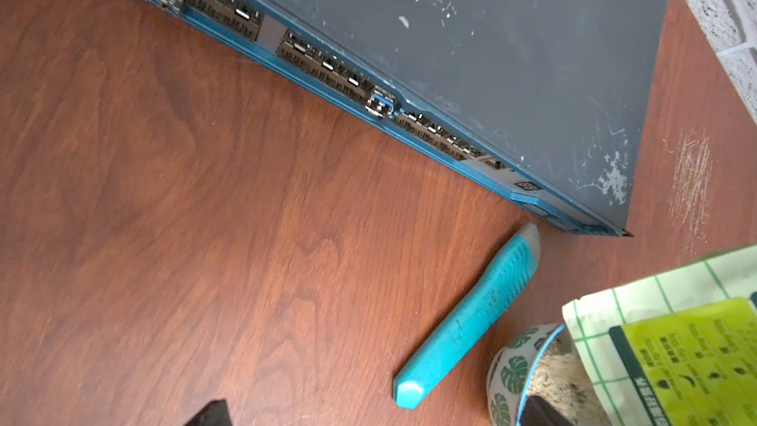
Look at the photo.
How far is the teal utility knife at (468,322) in front of your fingers, counting only the direction they point?
Answer:
approximately 10.4 centimetres
Operator question: is the bowl at (511,378) to the gripper's left in this view? (Y/N)
Answer:
N
Which way should the end effector shift to line up with the teal utility knife at (468,322), left or right?
Answer:
right
Along the viewing direction, how far away is the bowl at (511,378)?
Answer:
approximately 20.4 centimetres
